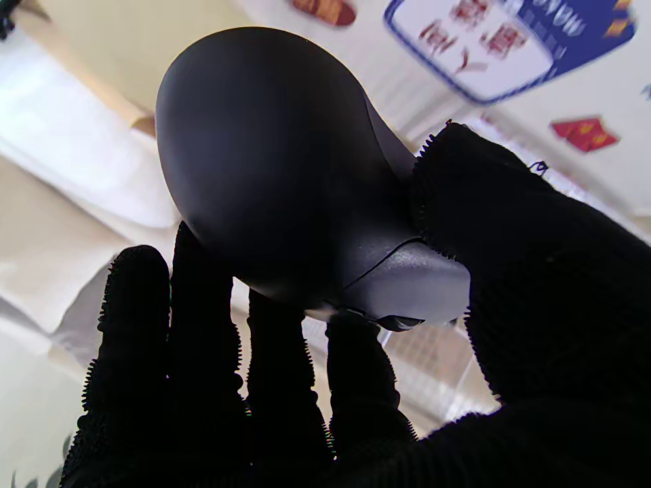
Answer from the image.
**Is it the case that the spot at pixel 150,41 lies farther from the camera than the spot at pixel 614,30?**
Yes

**Is it the case that the spot at pixel 408,128 lies farther from the camera than the spot at pixel 28,292?**
No

**Is it the case that the spot at pixel 81,31 lies farther from the camera than the spot at pixel 144,163?**
No

